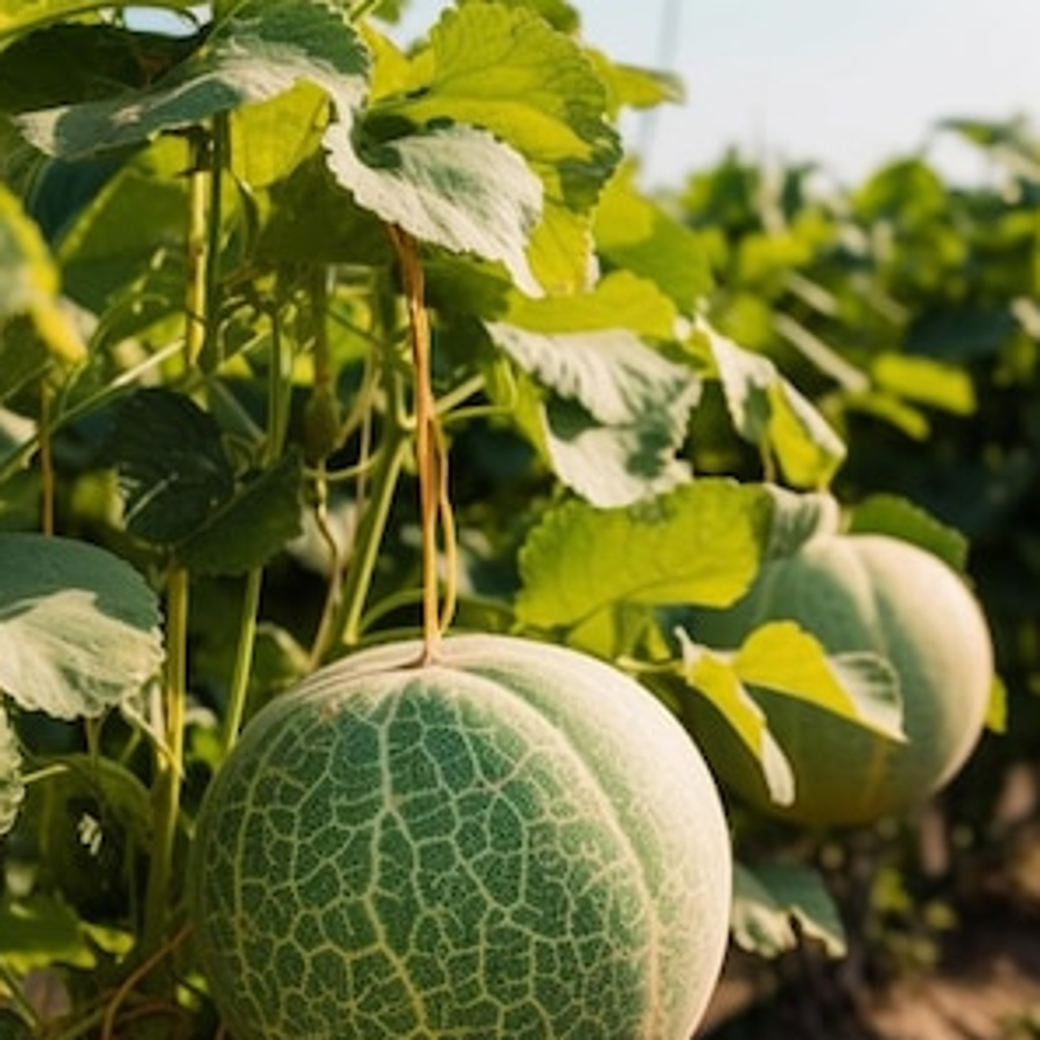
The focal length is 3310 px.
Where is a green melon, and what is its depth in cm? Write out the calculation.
Location: (460, 894)
Opposite edges: (194, 929), (726, 859)
Size in pixels = √((726 - 194)² + (929 - 859)²) = 537 px
Actual size ≈ 15.1 cm
Distance = focal length × actual size / size in pixels = 3310 × 15.1 / 537 = 93.1 cm
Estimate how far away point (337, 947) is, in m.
0.922
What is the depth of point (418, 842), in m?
0.919
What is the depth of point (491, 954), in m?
0.918
